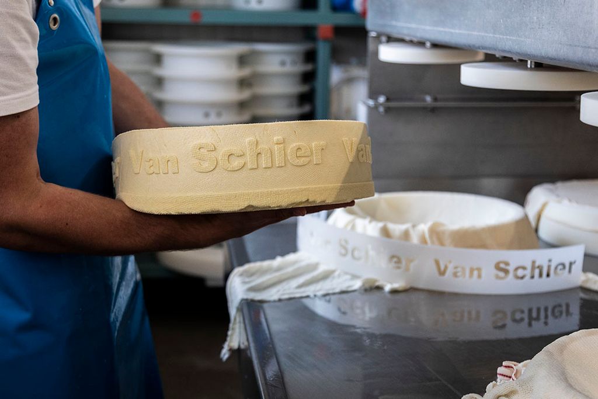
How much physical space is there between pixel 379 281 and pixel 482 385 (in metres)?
0.41

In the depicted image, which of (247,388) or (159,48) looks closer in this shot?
(247,388)

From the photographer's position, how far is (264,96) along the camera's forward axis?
279 centimetres

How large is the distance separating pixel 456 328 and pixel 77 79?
694 mm

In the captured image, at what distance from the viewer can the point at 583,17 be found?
0.66 meters

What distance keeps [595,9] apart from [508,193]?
1270mm

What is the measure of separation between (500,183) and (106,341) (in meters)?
1.16

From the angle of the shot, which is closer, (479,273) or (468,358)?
(468,358)

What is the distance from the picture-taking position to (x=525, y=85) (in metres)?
0.93

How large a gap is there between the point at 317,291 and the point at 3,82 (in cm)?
71

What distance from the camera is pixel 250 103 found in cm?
282

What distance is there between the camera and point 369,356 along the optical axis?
1.04 m

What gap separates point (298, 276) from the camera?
137cm

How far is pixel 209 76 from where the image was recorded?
2545 mm

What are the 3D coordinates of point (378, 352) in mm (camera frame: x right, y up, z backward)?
(117, -227, -1052)

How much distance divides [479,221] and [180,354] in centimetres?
172

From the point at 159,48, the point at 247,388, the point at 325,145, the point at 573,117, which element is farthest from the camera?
the point at 159,48

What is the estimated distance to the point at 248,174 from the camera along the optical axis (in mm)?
815

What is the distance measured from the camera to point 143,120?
1.25 metres

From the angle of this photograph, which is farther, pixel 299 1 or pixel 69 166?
pixel 299 1

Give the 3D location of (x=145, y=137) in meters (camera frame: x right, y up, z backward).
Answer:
(-0.19, 0.07, -0.86)

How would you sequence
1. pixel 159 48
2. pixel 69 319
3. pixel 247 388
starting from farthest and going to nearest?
pixel 159 48, pixel 247 388, pixel 69 319

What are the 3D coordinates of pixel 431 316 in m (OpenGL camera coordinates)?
(0.22, -0.20, -1.19)
